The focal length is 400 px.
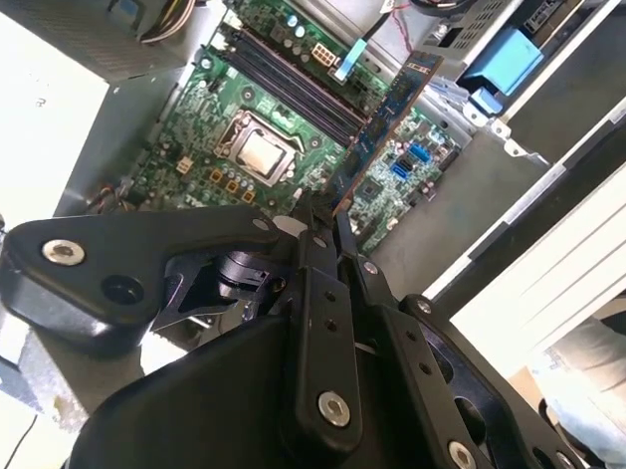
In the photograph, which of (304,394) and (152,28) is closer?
(304,394)

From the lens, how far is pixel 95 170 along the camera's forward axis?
0.283m

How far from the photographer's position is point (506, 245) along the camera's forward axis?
25.1 cm

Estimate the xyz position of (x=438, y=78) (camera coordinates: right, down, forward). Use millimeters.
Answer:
(84, -104, 262)

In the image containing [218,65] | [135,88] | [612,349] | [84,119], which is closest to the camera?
[84,119]

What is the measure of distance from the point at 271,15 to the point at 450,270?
0.251 m

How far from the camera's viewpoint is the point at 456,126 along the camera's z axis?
1.244ft

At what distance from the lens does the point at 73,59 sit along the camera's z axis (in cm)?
21.2

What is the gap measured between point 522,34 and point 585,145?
0.073m

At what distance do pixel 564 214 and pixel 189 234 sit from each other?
0.235m

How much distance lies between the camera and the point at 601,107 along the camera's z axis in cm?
23.8

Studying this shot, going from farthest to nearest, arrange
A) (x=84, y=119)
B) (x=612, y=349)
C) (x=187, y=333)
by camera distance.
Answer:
(x=612, y=349) > (x=187, y=333) > (x=84, y=119)

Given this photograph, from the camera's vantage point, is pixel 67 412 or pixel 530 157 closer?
pixel 67 412

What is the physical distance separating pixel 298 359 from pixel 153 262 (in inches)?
1.35

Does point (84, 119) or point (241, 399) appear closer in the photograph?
point (241, 399)

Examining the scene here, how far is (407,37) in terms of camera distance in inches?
13.78

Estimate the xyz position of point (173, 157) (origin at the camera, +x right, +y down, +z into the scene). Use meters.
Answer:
(-0.136, -0.075, 0.382)

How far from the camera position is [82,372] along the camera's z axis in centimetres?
6.3

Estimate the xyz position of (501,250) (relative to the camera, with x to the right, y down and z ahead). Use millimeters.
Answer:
(121, 10, 253)

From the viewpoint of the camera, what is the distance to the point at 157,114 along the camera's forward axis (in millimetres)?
363

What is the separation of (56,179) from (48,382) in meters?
0.222

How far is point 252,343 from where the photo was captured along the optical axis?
0.254 ft

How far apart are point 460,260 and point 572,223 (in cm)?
26.2
